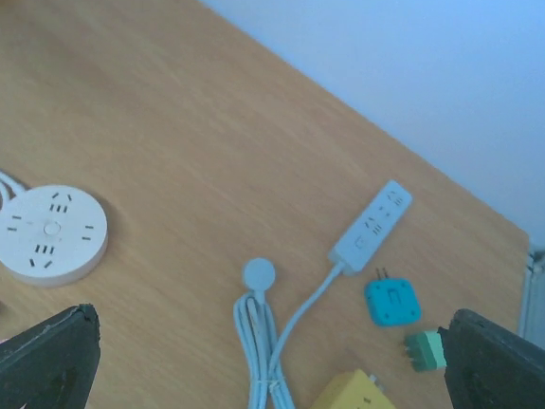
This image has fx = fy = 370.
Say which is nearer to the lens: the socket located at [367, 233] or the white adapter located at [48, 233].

white adapter

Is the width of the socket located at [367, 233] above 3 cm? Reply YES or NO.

YES

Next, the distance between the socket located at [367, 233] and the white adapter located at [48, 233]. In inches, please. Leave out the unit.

14.4

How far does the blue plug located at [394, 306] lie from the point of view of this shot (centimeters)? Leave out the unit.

45.5

